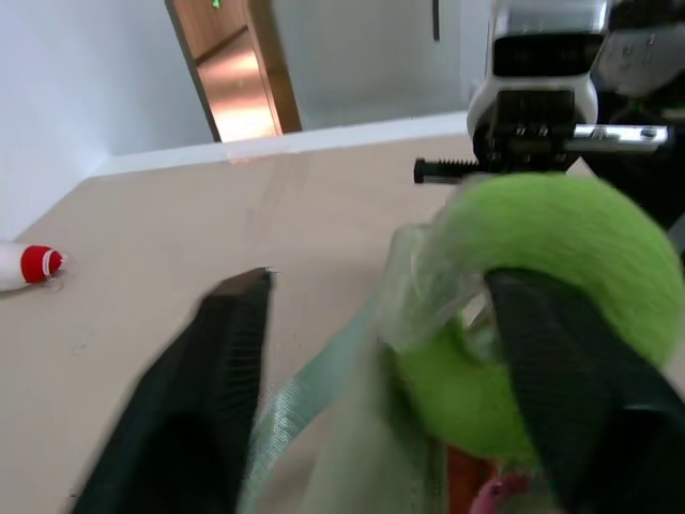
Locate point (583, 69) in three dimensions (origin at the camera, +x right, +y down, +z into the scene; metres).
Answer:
(0.110, -0.087, 0.191)

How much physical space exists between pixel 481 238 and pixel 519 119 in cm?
13.9

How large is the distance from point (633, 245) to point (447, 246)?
0.037m

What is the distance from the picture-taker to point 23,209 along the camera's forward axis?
0.602 metres

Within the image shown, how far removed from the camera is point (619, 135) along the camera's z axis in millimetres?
199

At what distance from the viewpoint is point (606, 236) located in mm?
84

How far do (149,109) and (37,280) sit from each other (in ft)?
1.901

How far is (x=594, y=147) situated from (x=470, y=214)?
0.487ft

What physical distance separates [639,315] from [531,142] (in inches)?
5.51

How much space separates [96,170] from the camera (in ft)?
2.471

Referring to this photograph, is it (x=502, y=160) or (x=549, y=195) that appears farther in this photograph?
(x=502, y=160)

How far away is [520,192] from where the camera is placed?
0.302 ft

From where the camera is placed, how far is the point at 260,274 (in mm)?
98

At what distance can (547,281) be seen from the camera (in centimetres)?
8.5

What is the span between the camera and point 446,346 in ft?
0.378

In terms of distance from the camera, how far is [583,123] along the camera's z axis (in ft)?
0.686

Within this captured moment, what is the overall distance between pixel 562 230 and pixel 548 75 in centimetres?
14.5

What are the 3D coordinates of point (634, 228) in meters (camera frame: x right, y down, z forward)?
(0.060, -0.006, 0.086)

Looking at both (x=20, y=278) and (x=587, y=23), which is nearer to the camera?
(x=587, y=23)

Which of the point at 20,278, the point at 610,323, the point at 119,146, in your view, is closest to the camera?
the point at 610,323

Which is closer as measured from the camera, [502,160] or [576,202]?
[576,202]

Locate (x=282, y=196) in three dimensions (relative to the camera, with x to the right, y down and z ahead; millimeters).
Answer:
(-82, -82, 560)

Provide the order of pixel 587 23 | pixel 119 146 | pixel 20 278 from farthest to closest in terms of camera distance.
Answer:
pixel 119 146 → pixel 20 278 → pixel 587 23
